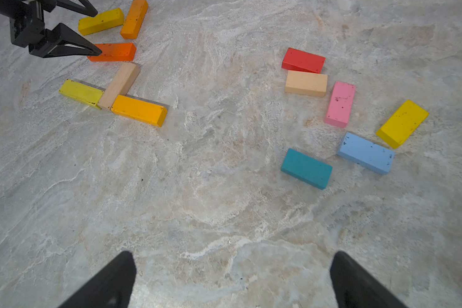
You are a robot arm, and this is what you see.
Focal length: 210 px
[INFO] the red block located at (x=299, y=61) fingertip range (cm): 31.3
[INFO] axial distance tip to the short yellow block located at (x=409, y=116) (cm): 20.5
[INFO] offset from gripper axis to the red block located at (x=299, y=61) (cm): right: 9.9, up: 4.9
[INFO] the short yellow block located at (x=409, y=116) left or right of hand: right
